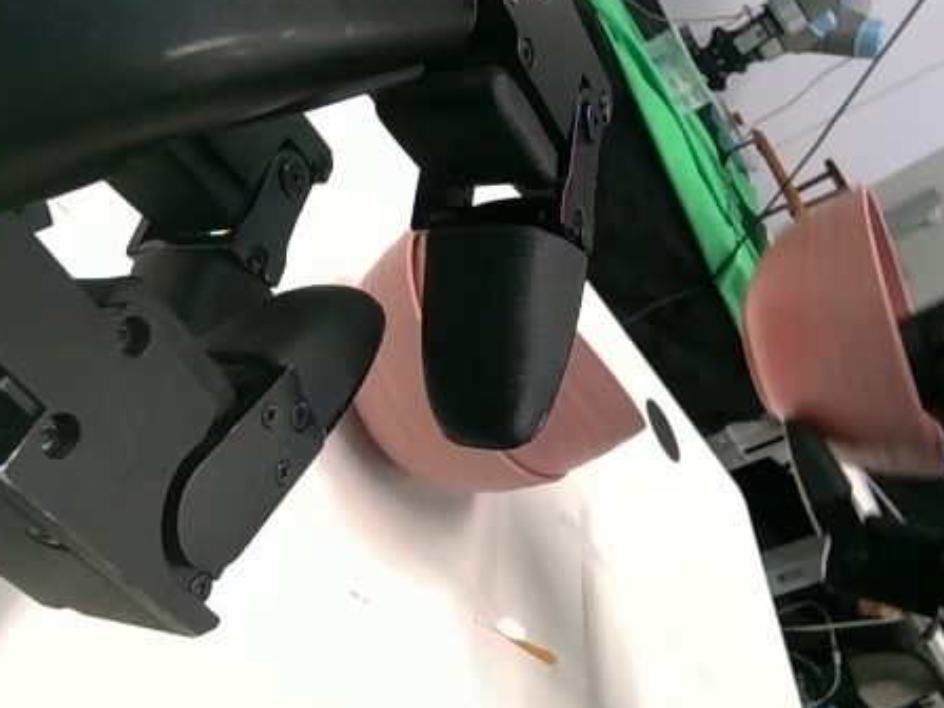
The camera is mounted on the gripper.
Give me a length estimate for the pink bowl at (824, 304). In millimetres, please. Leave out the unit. 100
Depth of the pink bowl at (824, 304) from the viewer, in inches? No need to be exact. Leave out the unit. 12
